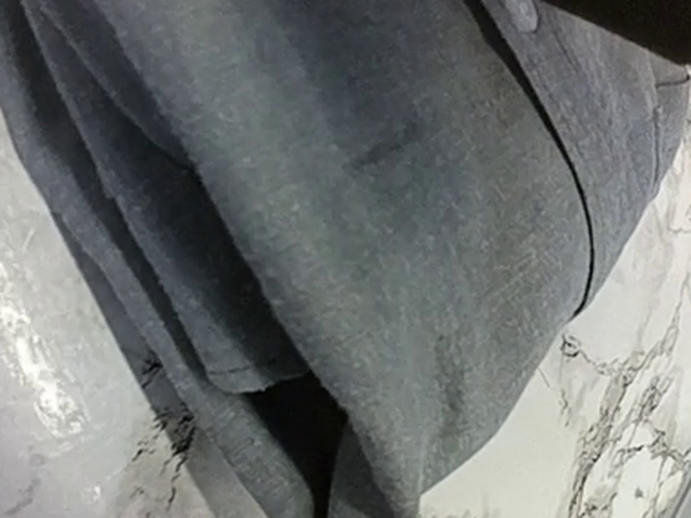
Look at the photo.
The spot at pixel (355, 477) appears at a camera distance of 98 mm.
The distance from the camera to the spot at pixel (360, 346) is 84 mm.
In this image, the depth of the spot at pixel (546, 275) is roughly 126 mm.
The distance of the spot at pixel (360, 346) from the spot at pixel (355, 477) is about 28 mm.
The distance from the camera to the spot at pixel (453, 488) is 172 mm.
Relative to the camera, the spot at pixel (217, 33) sits at a depth of 74 mm.
